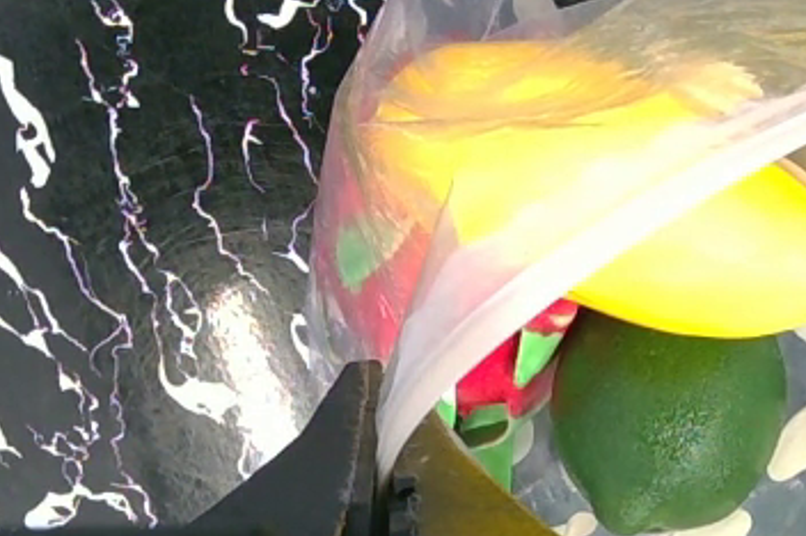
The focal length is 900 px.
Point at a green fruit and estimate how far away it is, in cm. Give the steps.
Pixel: (665, 422)
Edges: (553, 415), (775, 447)
Size in the image = sqrt((775 - 553)^2 + (447 - 415)^2) = 224 px
True size: about 6.4 cm
Distance = focal length * true size / size in the image = 900 * 6.4 / 224 = 25.7 cm
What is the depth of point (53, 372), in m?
0.353
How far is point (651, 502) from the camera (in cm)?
24.6
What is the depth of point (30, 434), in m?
0.355
